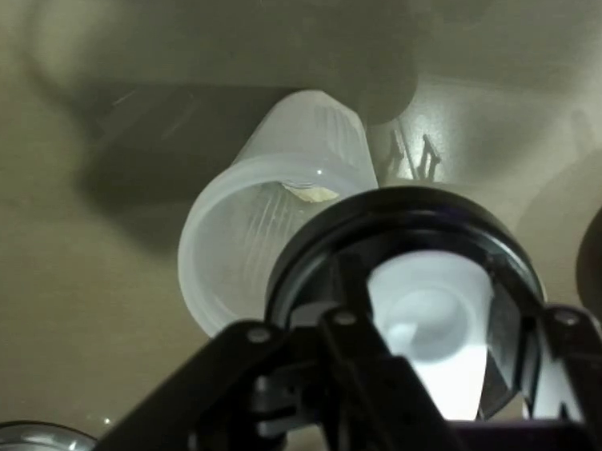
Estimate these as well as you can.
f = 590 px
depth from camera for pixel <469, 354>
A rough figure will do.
16 centimeters or so.
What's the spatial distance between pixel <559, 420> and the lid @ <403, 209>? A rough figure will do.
~8 centimeters
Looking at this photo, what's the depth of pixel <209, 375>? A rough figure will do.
Close to 11 centimeters.
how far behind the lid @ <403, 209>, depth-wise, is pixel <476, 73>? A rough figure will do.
I'd say 20 centimeters.
